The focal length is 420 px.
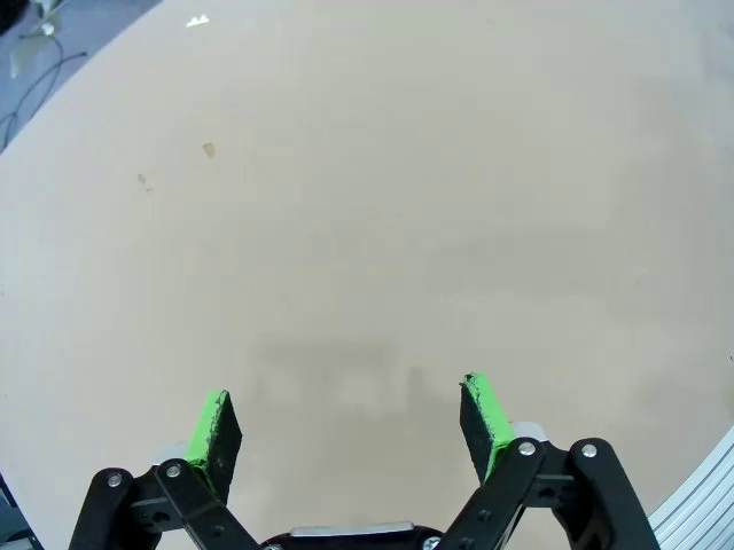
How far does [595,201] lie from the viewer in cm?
23.8

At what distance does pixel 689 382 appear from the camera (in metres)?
0.218

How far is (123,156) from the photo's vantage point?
0.903ft

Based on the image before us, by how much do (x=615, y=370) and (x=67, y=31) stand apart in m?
2.466

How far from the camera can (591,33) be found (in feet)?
0.824

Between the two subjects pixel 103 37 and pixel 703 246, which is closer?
pixel 703 246

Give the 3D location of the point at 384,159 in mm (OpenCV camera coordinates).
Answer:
(11, -76, 254)

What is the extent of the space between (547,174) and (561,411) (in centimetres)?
14.9

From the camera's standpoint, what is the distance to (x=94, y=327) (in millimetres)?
263

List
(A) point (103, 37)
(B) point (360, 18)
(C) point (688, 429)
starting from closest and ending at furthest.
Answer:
(C) point (688, 429)
(B) point (360, 18)
(A) point (103, 37)

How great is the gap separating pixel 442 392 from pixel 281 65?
0.813 feet

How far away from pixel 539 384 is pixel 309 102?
235 millimetres

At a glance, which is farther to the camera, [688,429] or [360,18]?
[360,18]

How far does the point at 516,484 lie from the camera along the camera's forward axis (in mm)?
84

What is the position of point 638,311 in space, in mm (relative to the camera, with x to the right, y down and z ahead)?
(175, 20, 228)

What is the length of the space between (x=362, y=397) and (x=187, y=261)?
14.4cm

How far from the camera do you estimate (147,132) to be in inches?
10.84

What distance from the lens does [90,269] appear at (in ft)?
0.879

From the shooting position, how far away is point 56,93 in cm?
29.3

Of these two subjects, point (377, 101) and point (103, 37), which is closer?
point (377, 101)

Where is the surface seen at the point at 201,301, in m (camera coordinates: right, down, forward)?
(-0.107, 0.014, 0.256)

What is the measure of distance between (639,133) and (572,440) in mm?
216

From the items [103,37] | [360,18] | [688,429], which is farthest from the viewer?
[103,37]
